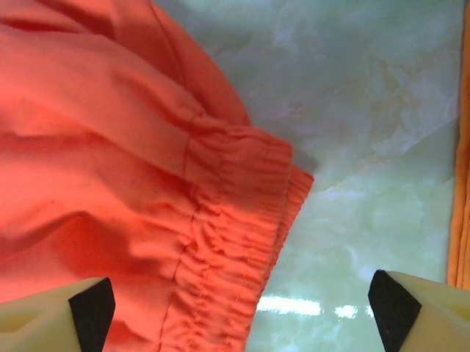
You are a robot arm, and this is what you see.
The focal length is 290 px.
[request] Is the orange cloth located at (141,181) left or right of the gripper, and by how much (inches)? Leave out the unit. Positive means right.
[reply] -1.8
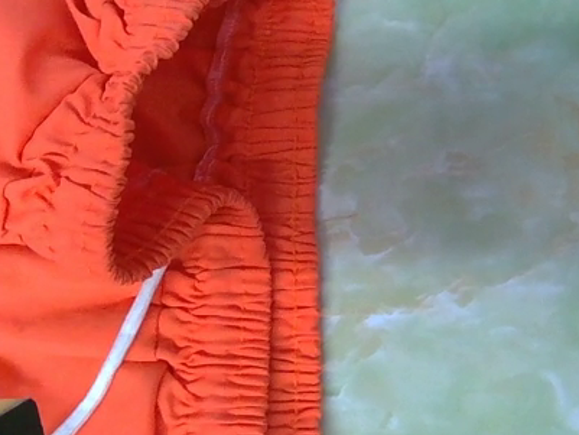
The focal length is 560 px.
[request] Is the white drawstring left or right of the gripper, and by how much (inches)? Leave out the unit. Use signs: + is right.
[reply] -3.2
